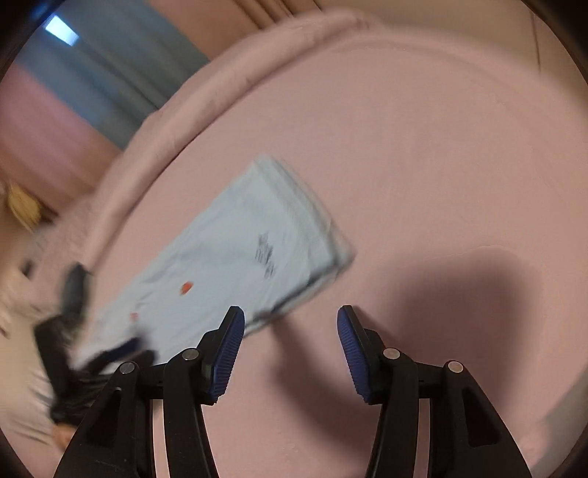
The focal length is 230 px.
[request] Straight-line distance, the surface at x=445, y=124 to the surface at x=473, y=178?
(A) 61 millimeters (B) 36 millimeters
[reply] A
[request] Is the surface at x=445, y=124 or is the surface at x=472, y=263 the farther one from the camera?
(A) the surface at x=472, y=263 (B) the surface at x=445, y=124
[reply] B
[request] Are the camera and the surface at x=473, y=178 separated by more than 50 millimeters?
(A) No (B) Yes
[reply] B
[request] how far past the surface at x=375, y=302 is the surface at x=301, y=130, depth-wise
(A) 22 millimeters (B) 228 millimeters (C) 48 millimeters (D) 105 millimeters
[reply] D
